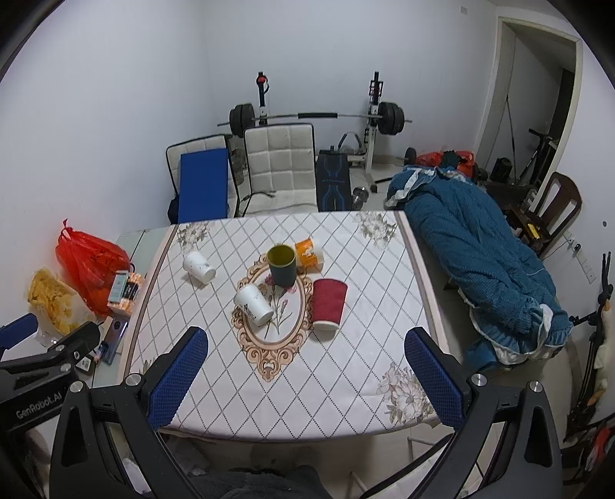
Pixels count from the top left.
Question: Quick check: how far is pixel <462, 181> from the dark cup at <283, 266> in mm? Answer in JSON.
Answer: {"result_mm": 1861}

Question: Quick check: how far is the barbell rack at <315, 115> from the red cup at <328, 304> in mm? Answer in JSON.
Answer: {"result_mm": 1785}

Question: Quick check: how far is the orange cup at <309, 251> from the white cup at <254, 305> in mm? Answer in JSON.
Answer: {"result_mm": 204}

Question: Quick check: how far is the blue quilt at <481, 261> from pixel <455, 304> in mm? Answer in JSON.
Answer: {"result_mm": 400}

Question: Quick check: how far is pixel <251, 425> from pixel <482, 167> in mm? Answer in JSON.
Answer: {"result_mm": 3509}

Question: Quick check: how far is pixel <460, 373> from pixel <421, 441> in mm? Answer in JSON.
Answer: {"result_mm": 1238}

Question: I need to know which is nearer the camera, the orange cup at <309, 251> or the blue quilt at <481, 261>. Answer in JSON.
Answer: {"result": "orange cup"}

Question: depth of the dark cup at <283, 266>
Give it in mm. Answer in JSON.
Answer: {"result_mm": 555}

